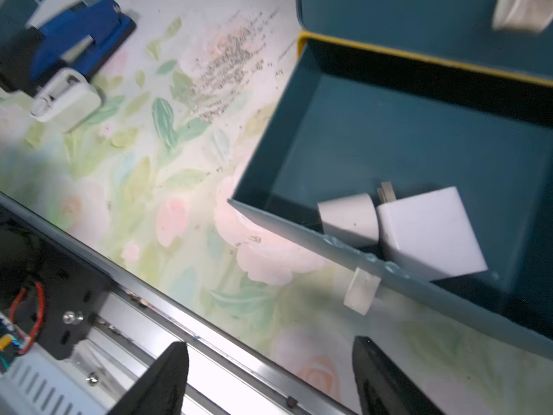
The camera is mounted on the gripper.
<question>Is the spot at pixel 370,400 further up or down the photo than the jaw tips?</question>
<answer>Down.</answer>
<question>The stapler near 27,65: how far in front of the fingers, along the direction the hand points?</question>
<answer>Approximately 21.2 cm.</answer>
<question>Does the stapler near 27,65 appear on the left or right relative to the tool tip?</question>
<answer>Left.</answer>
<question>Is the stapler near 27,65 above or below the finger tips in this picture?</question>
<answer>Above.</answer>
